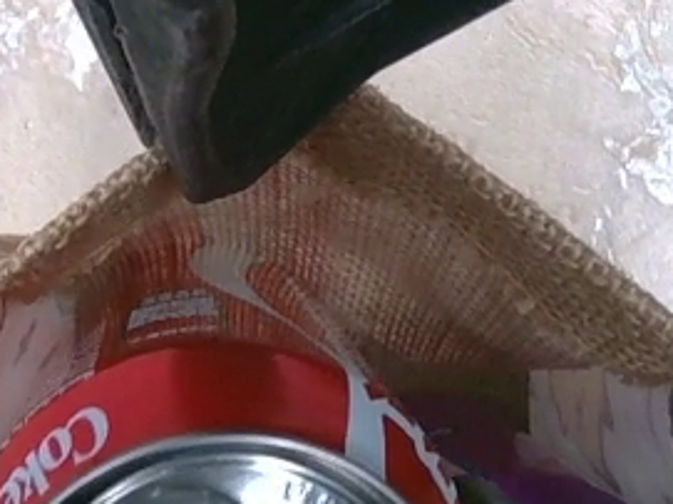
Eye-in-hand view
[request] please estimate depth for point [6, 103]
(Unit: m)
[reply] 0.272 m
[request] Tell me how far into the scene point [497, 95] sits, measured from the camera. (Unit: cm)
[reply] 27.4 cm
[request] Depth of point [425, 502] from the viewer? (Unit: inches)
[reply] 4.4 in
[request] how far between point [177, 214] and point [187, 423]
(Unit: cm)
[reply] 5.4 cm
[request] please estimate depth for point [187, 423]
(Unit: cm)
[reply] 10.3 cm
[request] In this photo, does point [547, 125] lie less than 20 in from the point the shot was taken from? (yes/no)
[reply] Yes
